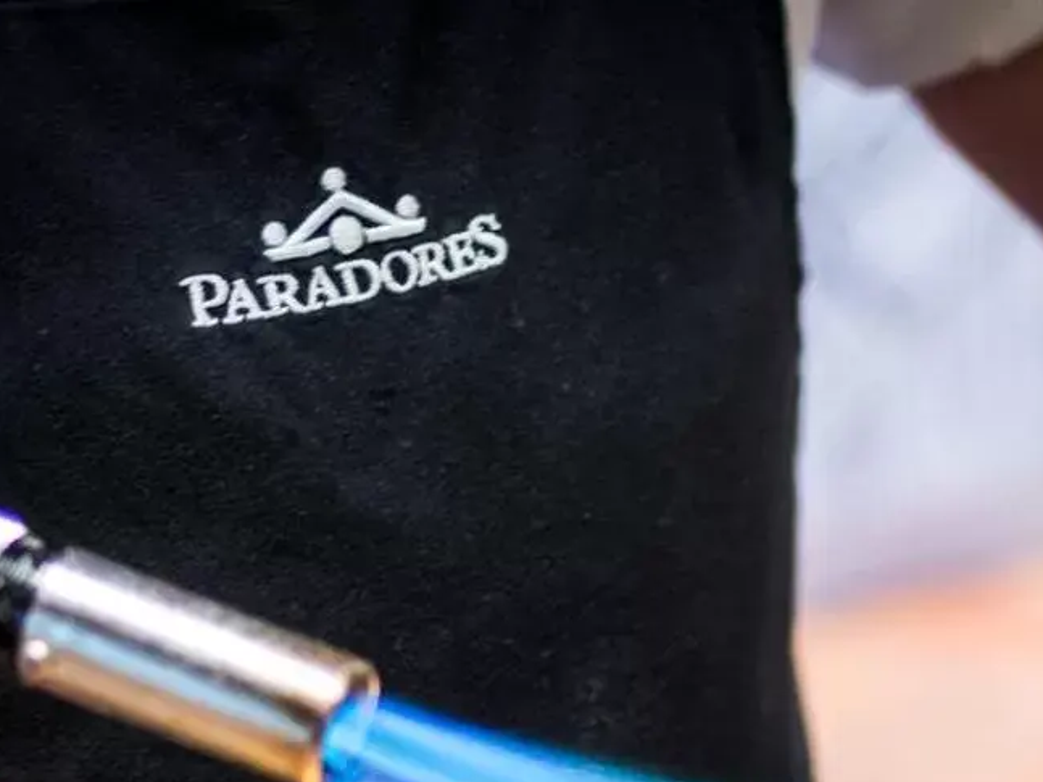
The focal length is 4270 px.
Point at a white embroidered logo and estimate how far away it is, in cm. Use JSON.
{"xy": [353, 270], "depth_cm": 98.6}
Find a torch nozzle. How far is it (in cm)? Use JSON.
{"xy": [184, 666], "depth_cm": 73.8}
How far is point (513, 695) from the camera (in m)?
1.026
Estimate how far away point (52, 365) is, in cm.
94.7
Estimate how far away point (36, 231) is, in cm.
94.6
